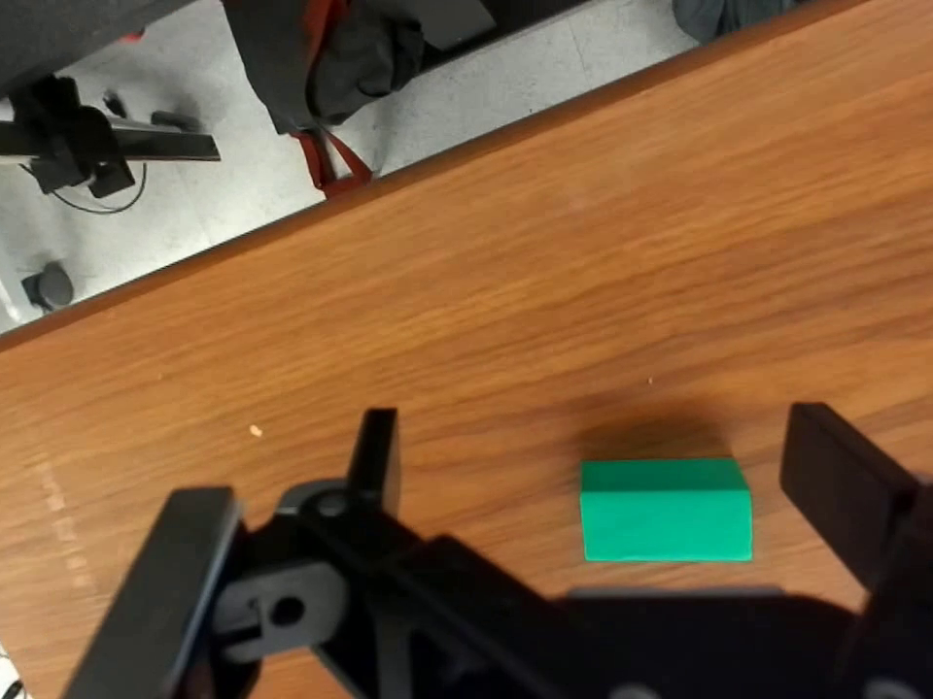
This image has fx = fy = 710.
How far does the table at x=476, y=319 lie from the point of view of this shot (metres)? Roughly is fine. ~0.28 m
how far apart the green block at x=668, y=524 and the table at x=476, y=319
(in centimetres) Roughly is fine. ~11 cm
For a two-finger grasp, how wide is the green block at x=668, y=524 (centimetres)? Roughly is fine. ~4 cm
